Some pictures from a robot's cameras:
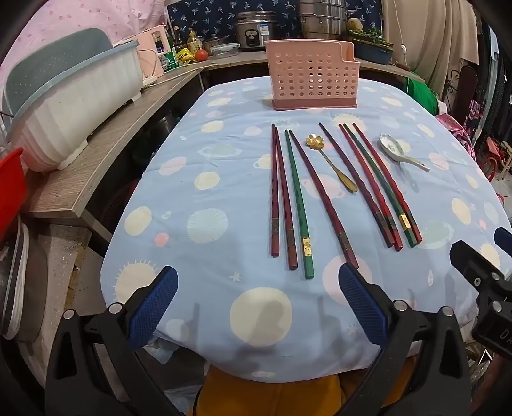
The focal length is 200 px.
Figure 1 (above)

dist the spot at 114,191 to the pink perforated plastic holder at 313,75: 27 in.
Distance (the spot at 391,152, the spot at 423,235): 5 in.
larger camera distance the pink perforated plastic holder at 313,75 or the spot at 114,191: The spot at 114,191.
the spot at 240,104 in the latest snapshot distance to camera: 16 in.
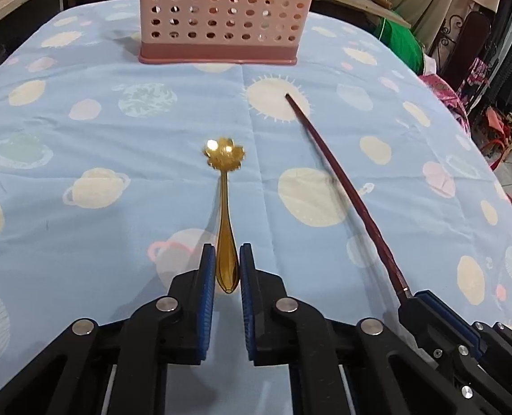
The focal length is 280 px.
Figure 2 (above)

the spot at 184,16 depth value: 8 in.
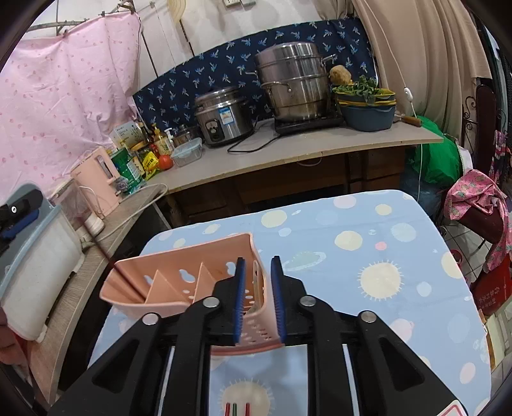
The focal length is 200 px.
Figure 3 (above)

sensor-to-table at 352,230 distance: 12 in.
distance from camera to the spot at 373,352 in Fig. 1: 4 in.
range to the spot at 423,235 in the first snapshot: 6 in.
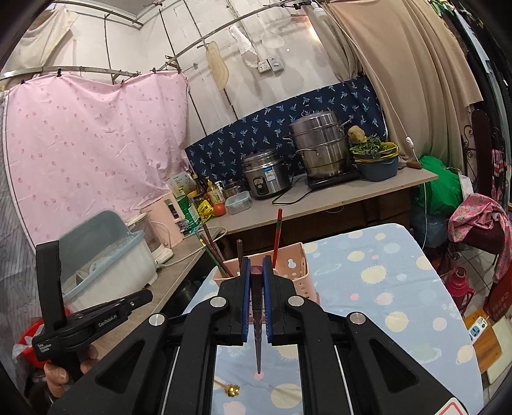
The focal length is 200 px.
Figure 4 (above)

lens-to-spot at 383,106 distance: 35 in.
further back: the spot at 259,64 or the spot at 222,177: The spot at 222,177.
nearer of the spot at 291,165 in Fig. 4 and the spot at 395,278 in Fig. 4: The spot at 395,278 in Fig. 4.
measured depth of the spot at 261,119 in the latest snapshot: 48 in.
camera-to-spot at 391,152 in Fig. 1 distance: 9 in.
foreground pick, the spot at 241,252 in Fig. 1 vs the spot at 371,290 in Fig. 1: The spot at 371,290 in Fig. 1.
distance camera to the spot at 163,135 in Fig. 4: 46 in.
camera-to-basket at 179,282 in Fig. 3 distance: 8 in.
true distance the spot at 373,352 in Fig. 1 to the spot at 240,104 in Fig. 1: 19 in.
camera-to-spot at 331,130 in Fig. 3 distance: 27 in.
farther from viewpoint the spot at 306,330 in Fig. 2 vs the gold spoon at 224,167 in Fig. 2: The gold spoon at 224,167 in Fig. 2.
